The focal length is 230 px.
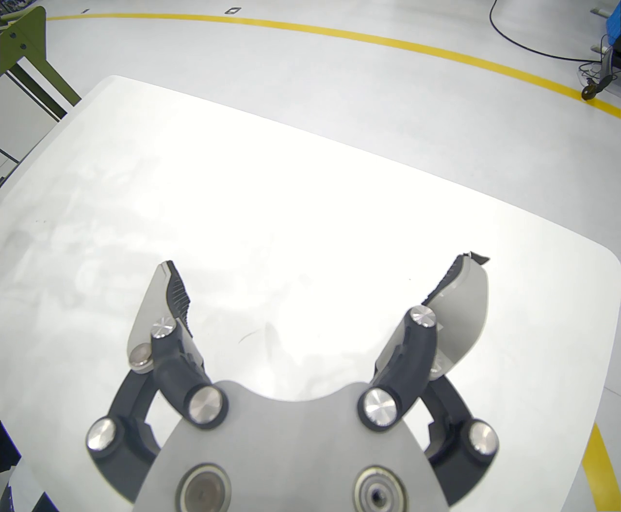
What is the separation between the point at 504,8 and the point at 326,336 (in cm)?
267.2

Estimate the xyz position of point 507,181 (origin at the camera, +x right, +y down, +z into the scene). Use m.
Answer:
(0.866, -0.275, 0.949)

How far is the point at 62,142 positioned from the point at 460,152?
136.8 centimetres

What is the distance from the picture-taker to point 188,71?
1.541m

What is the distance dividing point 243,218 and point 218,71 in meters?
1.700

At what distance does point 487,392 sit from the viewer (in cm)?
21.3

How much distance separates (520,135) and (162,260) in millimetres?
1517

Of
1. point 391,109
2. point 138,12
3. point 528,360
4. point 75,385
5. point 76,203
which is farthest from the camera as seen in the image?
point 138,12

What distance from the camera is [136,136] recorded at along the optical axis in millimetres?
417

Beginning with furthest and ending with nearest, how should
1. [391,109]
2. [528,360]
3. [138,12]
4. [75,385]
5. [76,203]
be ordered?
1. [138,12]
2. [391,109]
3. [76,203]
4. [75,385]
5. [528,360]

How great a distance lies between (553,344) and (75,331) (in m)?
0.575

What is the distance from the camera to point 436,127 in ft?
3.623

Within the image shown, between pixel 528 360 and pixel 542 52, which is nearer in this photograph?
pixel 528 360

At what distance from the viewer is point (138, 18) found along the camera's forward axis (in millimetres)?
2048

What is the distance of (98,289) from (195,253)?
15.2 centimetres

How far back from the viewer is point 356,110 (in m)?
1.206

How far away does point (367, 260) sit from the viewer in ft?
0.911

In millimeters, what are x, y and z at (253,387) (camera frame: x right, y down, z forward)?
(-57, 154, 245)

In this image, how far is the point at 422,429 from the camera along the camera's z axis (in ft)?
0.688

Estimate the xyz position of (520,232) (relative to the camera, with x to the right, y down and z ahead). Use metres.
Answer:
(0.256, -0.015, 0.262)

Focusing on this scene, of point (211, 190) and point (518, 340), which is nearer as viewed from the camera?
point (518, 340)

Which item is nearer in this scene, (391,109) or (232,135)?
(232,135)

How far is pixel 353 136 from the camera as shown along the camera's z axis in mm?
1139
